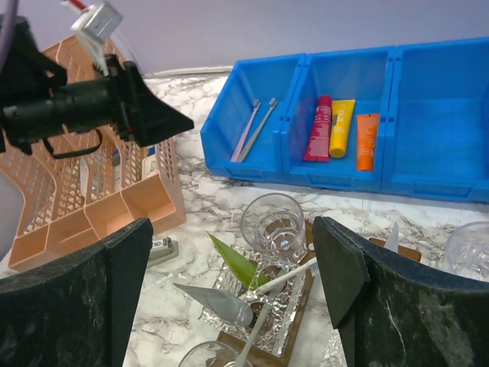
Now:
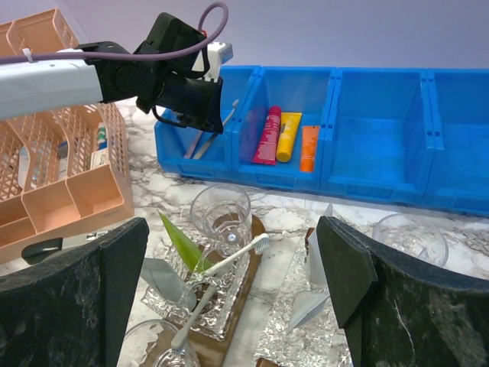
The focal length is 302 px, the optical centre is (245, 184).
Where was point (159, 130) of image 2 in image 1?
[205, 132]
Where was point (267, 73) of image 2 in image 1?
[315, 61]
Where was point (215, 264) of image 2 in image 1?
[269, 281]
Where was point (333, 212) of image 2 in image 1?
[395, 213]
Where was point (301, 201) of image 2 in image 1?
[358, 201]
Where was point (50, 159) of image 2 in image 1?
[106, 168]
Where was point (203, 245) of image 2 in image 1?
[256, 261]
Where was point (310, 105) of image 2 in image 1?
[365, 90]
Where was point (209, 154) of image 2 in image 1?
[257, 154]
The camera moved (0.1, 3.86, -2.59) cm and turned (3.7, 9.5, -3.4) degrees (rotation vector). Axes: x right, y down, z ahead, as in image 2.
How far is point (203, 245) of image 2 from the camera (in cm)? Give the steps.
In image 1: (256, 261)
Lens distortion: small
Without the rotation = (256, 261) rotated by (-3.7, -9.5, 3.4) degrees = (200, 282)
Parallax in y = 282 − 245 = 37 px
Pixels from centre = 282 − 184 = 98 px
Depth = (focal length × move down − pixels from centre × move ahead) / parallax = (302 × 3.86 − 98 × (-2.59)) / 37 = (1165.72 − (-253.82)) / 37 = 1419.54 / 37 = 38.4 cm
